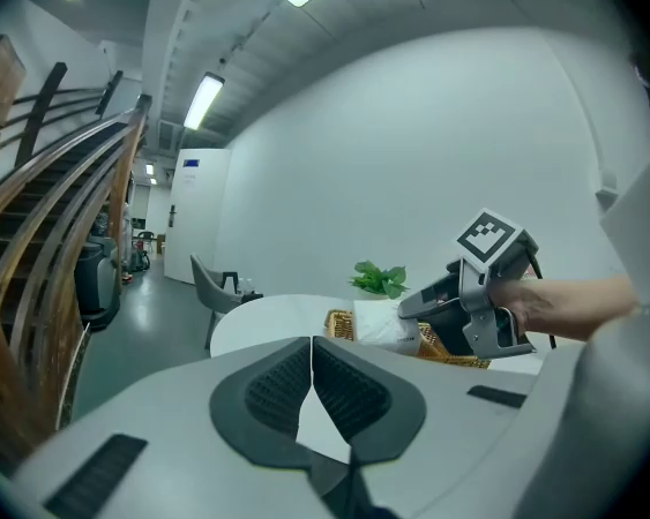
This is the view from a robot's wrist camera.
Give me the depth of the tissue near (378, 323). 0.8 feet
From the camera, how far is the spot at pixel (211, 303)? 2.7 feet
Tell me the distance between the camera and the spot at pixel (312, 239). 3.3 feet
